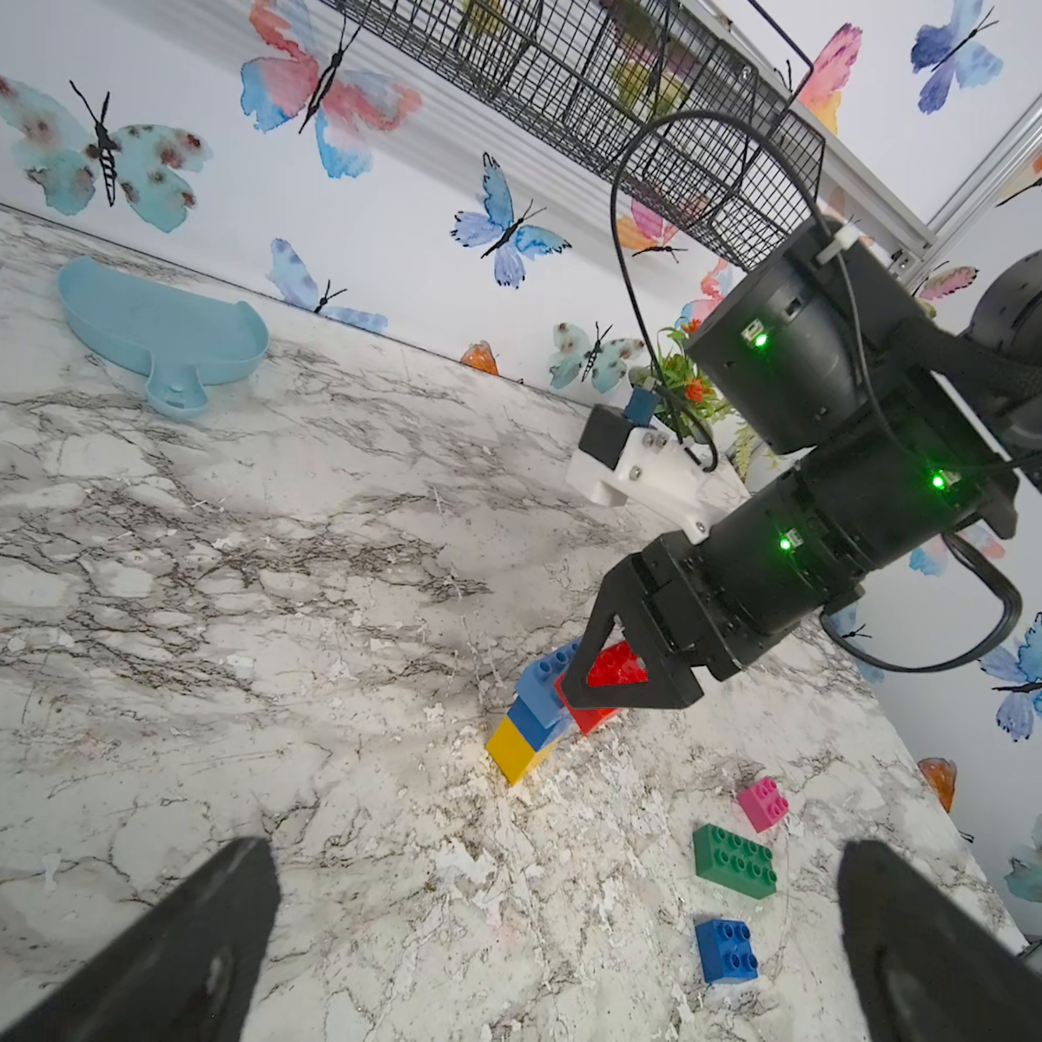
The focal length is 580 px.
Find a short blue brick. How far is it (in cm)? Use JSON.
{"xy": [540, 689], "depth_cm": 32.8}
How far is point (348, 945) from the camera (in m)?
0.301
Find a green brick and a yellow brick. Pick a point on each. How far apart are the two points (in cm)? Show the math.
Green brick: at (737, 862), depth ≈ 43.9 cm
Yellow brick: at (517, 757), depth ≈ 38.9 cm
Difference in the image plane ≈ 18.6 cm
Depth difference = 43.9 - 38.9 = 5.0 cm
Distance = √(difference in the image plane² + depth difference²) = √(18.6² + 5.0²) = 19.3 cm
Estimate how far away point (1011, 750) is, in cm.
68.4
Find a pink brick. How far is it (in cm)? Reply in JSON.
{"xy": [761, 801], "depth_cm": 49.5}
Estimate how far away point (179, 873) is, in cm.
28.3
